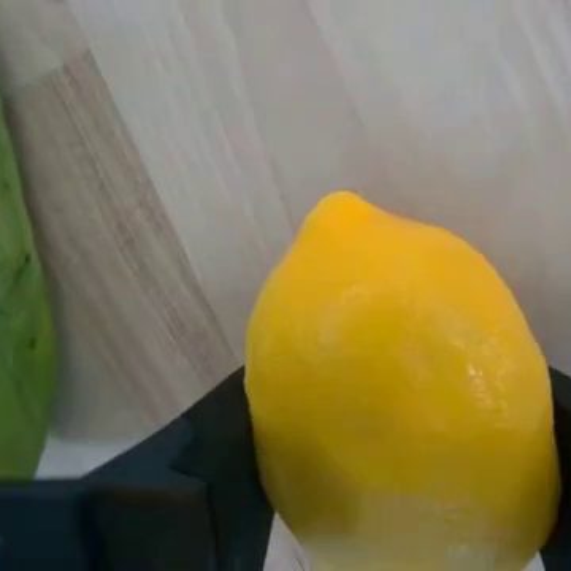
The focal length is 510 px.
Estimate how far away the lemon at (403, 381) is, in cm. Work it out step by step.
True span ≈ 4.5 cm
Opposite edges: (245, 381), (549, 381)
Span in pixels = 549 - 245 = 304 px
Distance = focal length · true span / span in pixels = 510 · 4.5 / 304 = 7.5 cm
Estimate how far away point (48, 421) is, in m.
0.11
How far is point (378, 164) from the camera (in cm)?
10.8
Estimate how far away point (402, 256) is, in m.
0.07
